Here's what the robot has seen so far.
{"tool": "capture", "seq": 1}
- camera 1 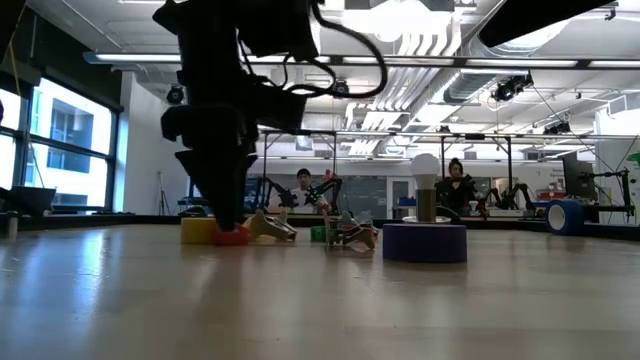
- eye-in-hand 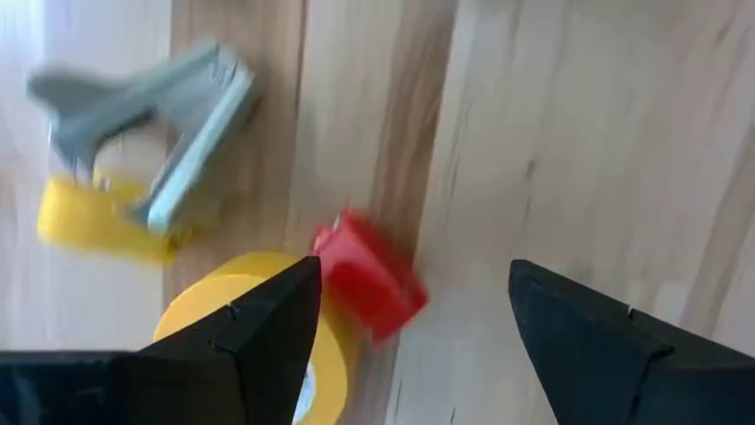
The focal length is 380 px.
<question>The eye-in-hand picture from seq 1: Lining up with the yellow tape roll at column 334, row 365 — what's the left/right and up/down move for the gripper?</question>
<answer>Left by 2 cm, down by 2 cm.</answer>
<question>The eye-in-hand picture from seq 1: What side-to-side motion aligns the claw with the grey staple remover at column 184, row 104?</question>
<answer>Left by 7 cm.</answer>
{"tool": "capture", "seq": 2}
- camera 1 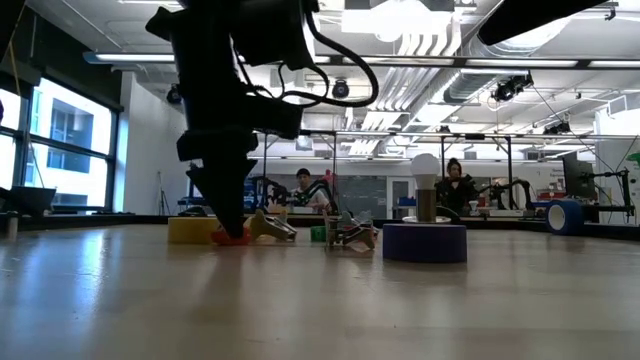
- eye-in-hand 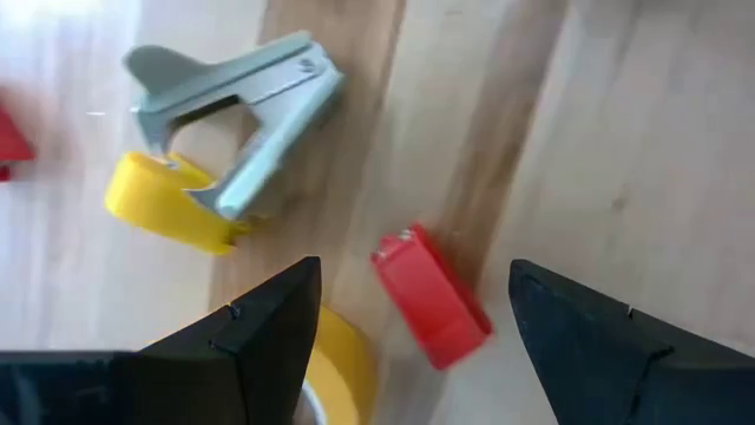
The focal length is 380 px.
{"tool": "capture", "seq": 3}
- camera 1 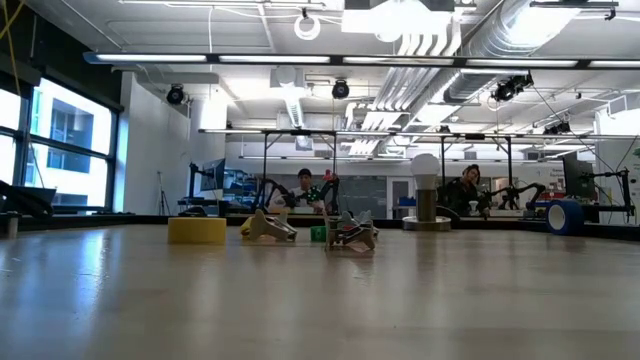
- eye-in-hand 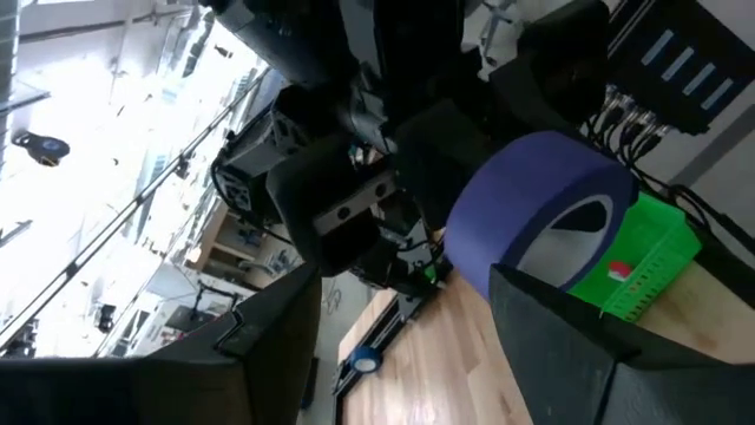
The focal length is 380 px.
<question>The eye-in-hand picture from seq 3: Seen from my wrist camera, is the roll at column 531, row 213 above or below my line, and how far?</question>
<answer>Up by 2 cm.</answer>
